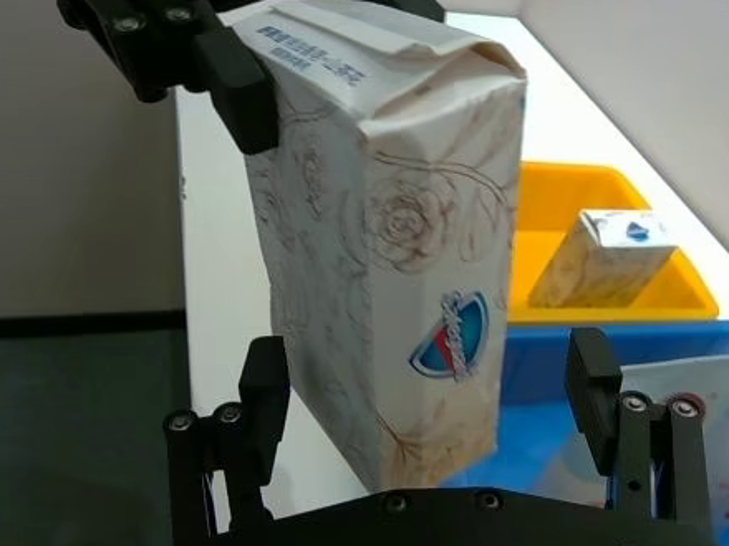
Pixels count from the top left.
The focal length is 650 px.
Which of the two, pixel <476, 538> or pixel <653, 422>, is further from the camera?
=> pixel <653, 422>
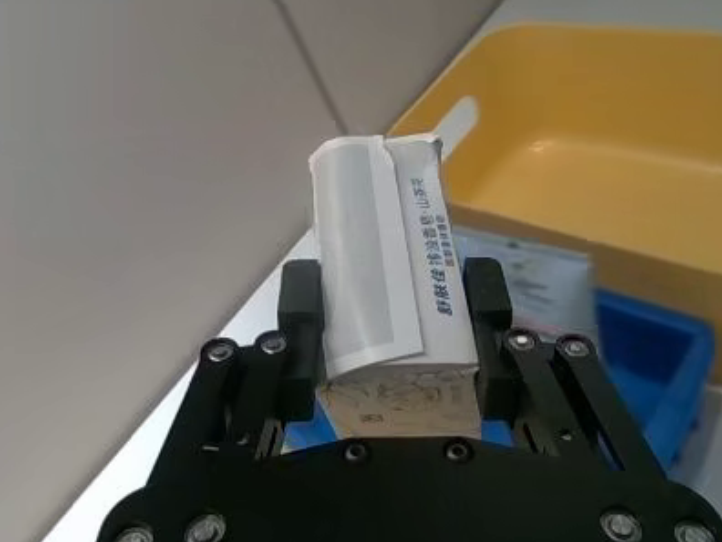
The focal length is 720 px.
Which of the two, pixel <216, 137> or pixel <37, 336>, is further from the camera?
=> pixel <216, 137>
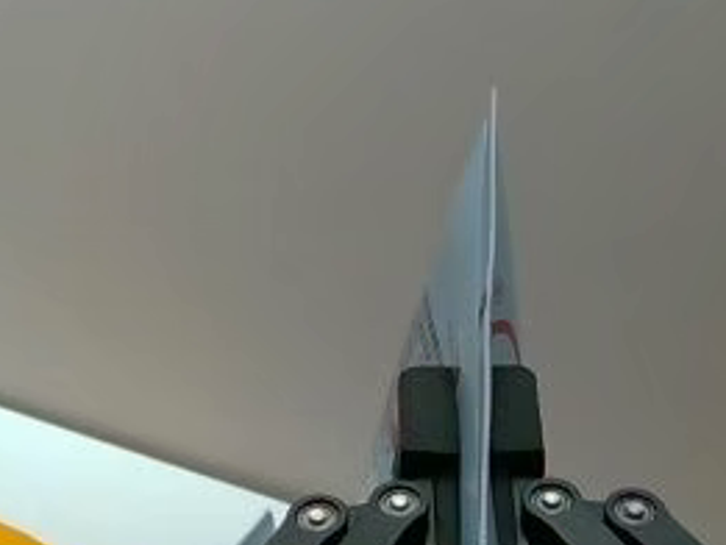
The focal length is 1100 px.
Which of the two, pixel <618, 132> or pixel <15, 223>, is further from the camera?
=> pixel <15, 223>
